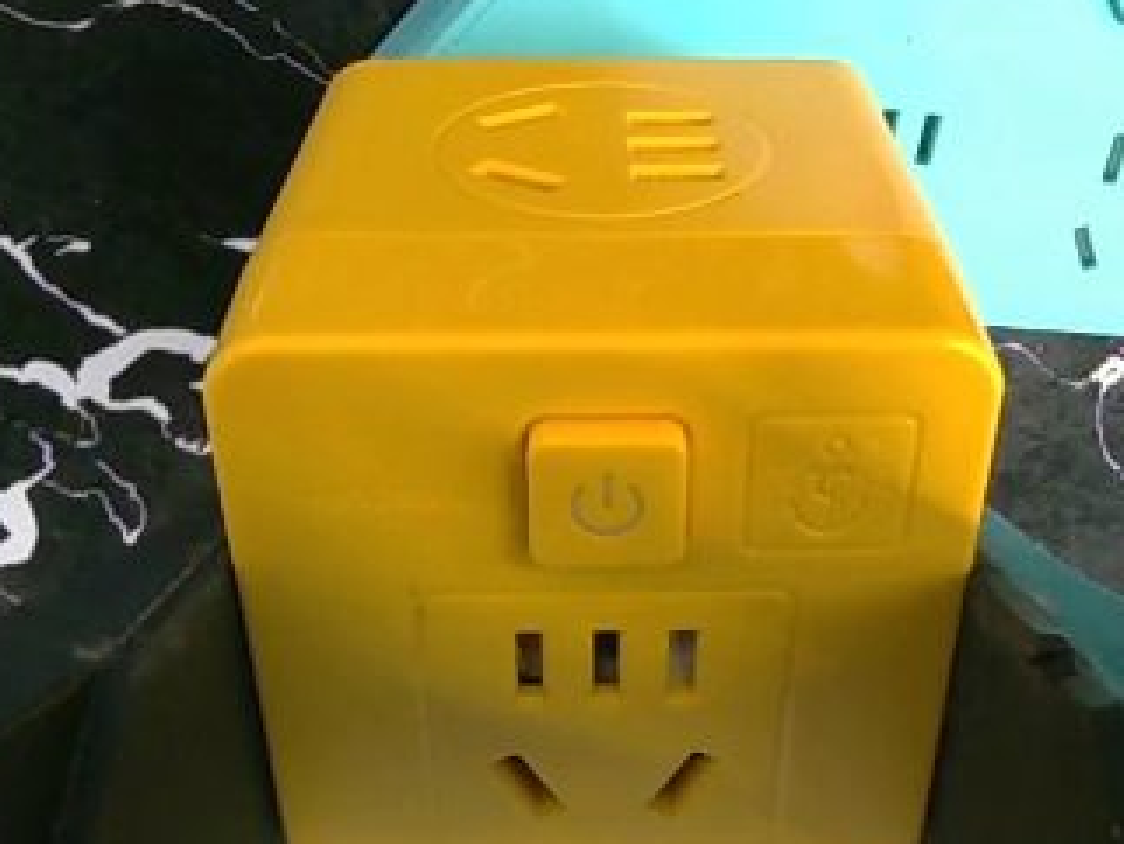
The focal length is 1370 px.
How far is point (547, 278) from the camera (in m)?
0.103
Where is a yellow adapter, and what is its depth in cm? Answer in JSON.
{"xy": [607, 372], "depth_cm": 9.7}
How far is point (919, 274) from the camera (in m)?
0.105
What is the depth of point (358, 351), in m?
0.096
